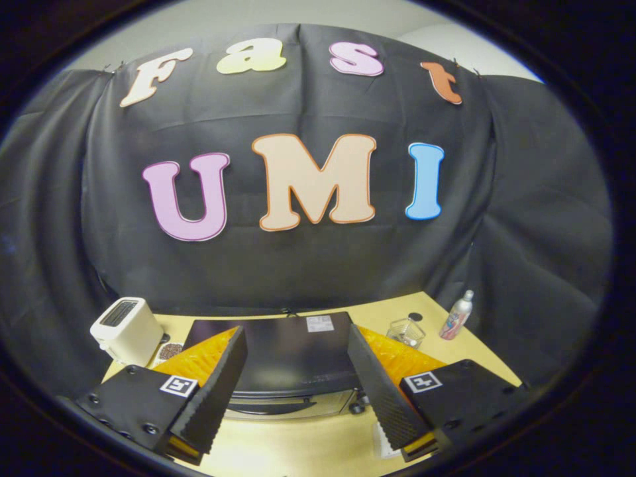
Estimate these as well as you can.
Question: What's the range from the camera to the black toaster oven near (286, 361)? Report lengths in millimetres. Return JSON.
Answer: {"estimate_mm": 291}

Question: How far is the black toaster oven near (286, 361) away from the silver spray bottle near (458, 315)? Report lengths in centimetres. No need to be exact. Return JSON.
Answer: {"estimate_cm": 49}

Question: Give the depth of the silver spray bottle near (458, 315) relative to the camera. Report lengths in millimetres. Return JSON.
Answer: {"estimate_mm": 481}

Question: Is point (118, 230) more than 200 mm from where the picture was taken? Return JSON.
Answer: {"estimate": true}

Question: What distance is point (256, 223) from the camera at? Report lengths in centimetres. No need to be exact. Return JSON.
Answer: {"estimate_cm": 62}

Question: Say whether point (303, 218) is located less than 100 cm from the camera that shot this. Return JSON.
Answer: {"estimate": true}

